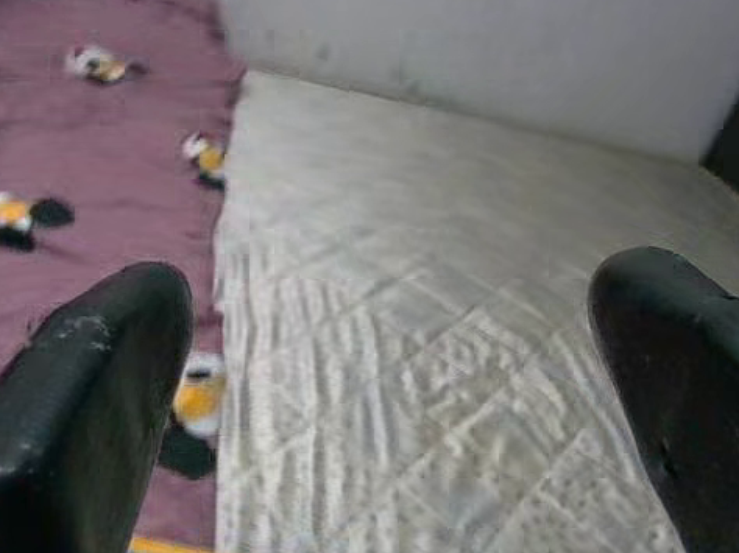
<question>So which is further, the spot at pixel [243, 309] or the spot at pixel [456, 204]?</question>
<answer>The spot at pixel [456, 204] is more distant.</answer>
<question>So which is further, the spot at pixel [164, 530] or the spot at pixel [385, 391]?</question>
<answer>The spot at pixel [385, 391] is more distant.</answer>
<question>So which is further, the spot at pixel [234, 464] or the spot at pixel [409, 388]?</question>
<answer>The spot at pixel [409, 388] is more distant.</answer>
